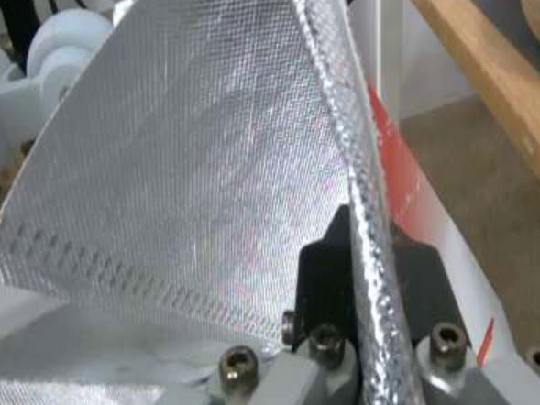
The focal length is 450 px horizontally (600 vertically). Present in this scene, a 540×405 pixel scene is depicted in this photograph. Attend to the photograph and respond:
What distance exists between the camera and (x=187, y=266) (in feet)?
0.65

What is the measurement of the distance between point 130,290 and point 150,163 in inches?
1.66

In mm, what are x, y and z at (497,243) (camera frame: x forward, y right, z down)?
(1150, 622, 83)

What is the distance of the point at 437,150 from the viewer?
1412 millimetres

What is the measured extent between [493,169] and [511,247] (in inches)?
9.74

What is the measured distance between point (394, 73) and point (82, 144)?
86.7 centimetres

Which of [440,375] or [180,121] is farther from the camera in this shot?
[180,121]

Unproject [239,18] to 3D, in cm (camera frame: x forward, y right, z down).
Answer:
(16.7, -1.0, -5.1)

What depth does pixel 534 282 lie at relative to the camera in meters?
1.05

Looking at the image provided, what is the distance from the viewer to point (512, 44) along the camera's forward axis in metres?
0.35

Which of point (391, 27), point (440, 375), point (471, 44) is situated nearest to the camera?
point (440, 375)

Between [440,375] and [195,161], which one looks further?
[195,161]

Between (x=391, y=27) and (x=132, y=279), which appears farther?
(x=391, y=27)

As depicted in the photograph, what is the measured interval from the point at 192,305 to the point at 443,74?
1.47 meters

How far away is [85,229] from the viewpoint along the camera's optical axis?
0.19 m

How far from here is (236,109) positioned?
0.18m

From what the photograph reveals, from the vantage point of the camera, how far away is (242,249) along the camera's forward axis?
0.19 metres

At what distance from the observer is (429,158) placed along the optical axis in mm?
1396

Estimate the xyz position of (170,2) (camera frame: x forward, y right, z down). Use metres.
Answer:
(0.166, -0.035, -0.054)

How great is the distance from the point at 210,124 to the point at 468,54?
281 mm

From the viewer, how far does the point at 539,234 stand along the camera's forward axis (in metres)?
1.13

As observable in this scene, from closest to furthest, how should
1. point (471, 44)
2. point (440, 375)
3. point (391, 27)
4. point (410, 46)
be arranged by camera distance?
point (440, 375) < point (471, 44) < point (391, 27) < point (410, 46)

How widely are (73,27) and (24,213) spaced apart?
30.1 centimetres
